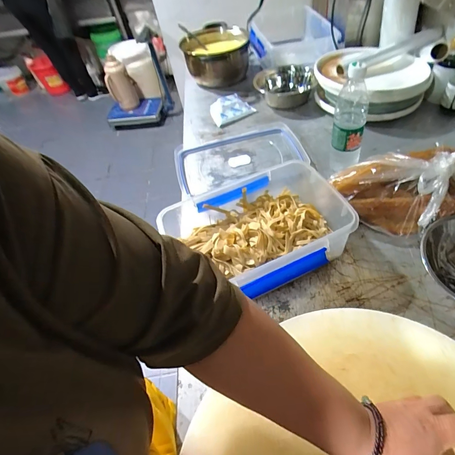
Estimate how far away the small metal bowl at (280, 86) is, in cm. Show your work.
Edge pixels: (253, 84), (315, 84)
True span ≈ 18.5 cm
Apparent span = 315 - 253 = 62 px
Focal length ≈ 310 px
Distance = focal length × true span / apparent span = 310 × 18.5 / 62 = 92.5 cm
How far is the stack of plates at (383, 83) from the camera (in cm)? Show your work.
Edge pixels: (315, 78), (433, 78)
True span ≈ 32.7 cm
Apparent span = 433 - 315 = 118 px
Distance = focal length × true span / apparent span = 310 × 32.7 / 118 = 85.9 cm
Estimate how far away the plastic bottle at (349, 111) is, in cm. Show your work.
Edge pixels: (357, 62), (340, 171)
True span ≈ 22.9 cm
Apparent span = √((357 - 340)² + (171 - 62)²) = 110 px
Distance = focal length × true span / apparent span = 310 × 22.9 / 110 = 64.5 cm
